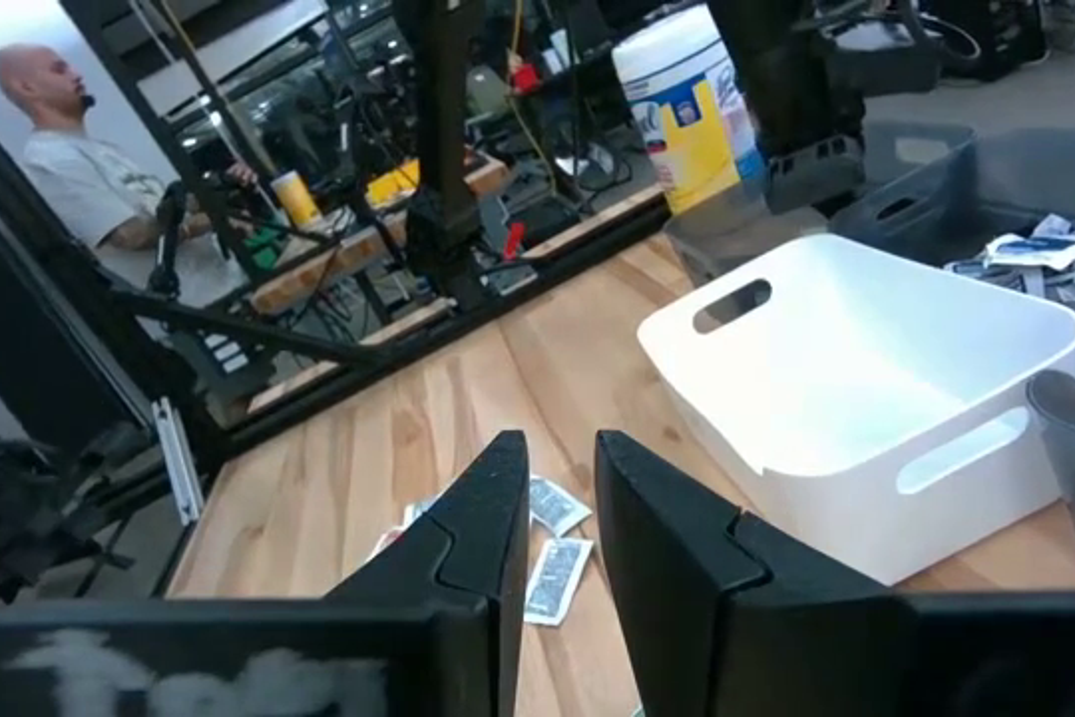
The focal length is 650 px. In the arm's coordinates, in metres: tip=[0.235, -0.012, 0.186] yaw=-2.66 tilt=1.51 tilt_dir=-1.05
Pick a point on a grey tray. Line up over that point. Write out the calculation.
Grey tray: pixel (1046, 251)
Where the gripper would land: below the image
Offset right in the image: about 0.233 m
Offset up in the image: about 0.255 m
Image right, in the arm's axes = (cos(yaw), sin(yaw)) = (cos(-2.66), sin(-2.66)) = (-0.886, -0.463)
Image up, in the arm's axes = (-sin(yaw), cos(yaw)) = (0.463, -0.886)
Move = offset right * image right + offset up * image up = 0.233 * (-0.886, -0.463) + 0.255 * (0.463, -0.886) = (-0.088, -0.334) m
New position = tip + move = (0.235, -0.012) + (-0.088, -0.334) = (0.147, -0.346) m
Length of the move = sqrt((-0.088)^2 + (-0.334)^2) = 0.345 m
Lined up to begin with (within 0.02 m)? 0.345 >= 0.02, so no
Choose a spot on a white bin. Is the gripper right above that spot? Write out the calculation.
White bin: pixel (866, 379)
Where the gripper would land: below the image
Offset right in the image: about 0.126 m
Offset up in the image: about 0.263 m
Image right, in the arm's axes = (cos(yaw), sin(yaw)) = (cos(-2.66), sin(-2.66)) = (-0.886, -0.463)
Image up, in the arm's axes = (-sin(yaw), cos(yaw)) = (0.463, -0.886)
Move = offset right * image right + offset up * image up = 0.126 * (-0.886, -0.463) + 0.263 * (0.463, -0.886) = (0.010, -0.291) m
New position = tip + move = (0.235, -0.012) + (0.010, -0.291) = (0.245, -0.303) m
Length of the move = sqrt(0.010^2 + (-0.291)^2) = 0.291 m
Lined up (within 0.02 m)? 0.291 >= 0.02, so no
